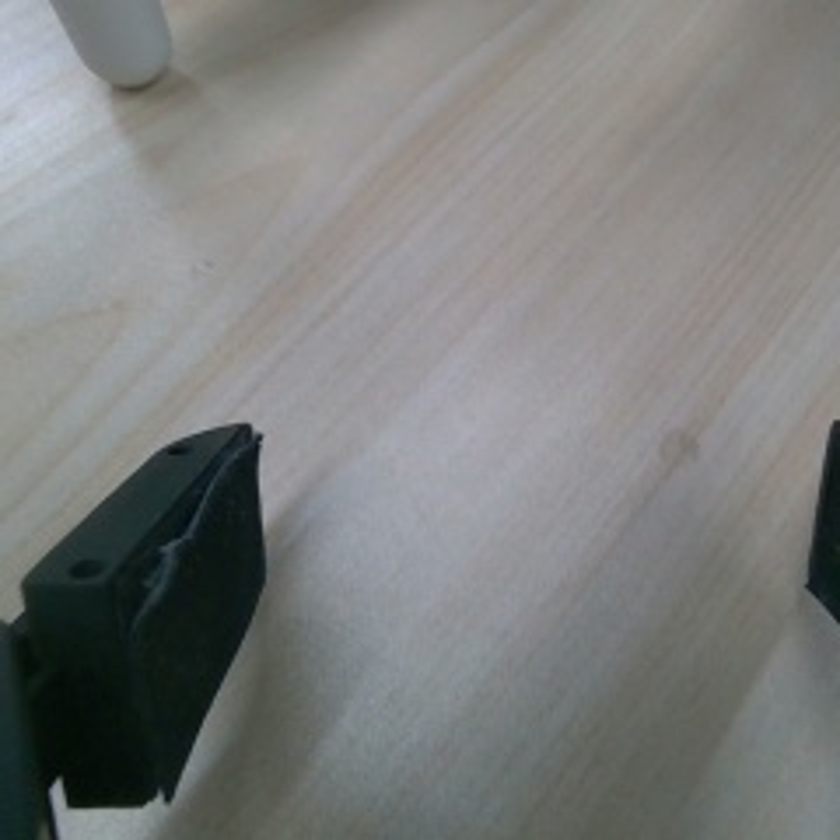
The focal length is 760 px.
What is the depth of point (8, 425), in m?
0.12
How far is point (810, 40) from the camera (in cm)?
16.6
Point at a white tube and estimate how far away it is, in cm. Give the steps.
Location: (124, 61)
Opposite edges: (75, 43), (169, 43)
Size in pixels = 169 - 75 = 94 px
Actual size ≈ 1.7 cm
Distance from the camera = focal length × actual size / size in pixels = 760 × 1.7 / 94 = 13.7 cm
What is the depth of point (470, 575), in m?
0.11
